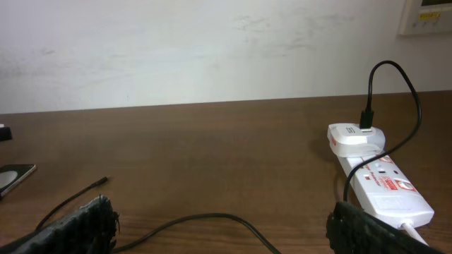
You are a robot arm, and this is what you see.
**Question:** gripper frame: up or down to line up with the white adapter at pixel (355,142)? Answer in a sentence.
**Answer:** In the gripper's frame, the vertical direction toward the white adapter at pixel (355,142) is down.

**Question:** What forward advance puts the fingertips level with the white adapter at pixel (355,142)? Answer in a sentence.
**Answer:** The fingertips would come level with the white adapter at pixel (355,142) after a forward move of 218 mm.

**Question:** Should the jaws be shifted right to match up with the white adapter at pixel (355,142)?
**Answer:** yes

